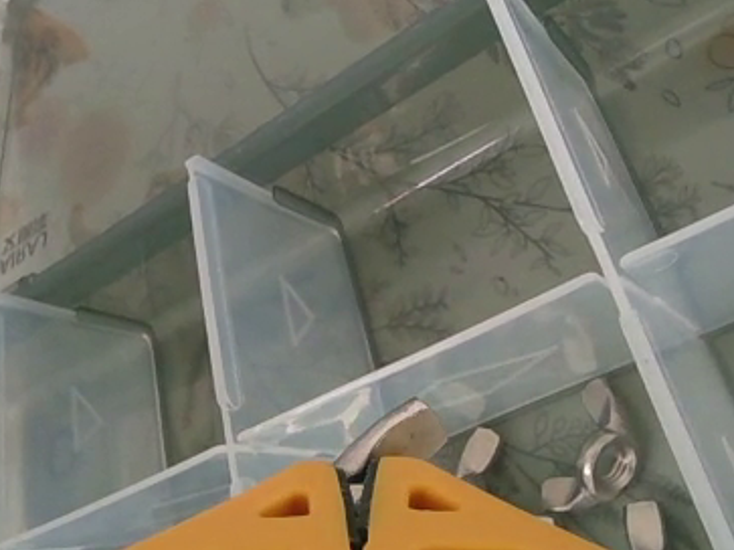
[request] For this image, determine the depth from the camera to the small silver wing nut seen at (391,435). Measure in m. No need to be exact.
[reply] Approximately 0.09 m.
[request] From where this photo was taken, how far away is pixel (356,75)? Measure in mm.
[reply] Approximately 163 mm.
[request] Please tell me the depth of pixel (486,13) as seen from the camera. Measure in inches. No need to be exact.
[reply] Approximately 6 in.
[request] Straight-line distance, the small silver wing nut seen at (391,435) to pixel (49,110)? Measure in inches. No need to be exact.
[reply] Approximately 11 in.
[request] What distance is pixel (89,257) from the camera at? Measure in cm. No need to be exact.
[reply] Approximately 20 cm.
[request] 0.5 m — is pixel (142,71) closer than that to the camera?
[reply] Yep.
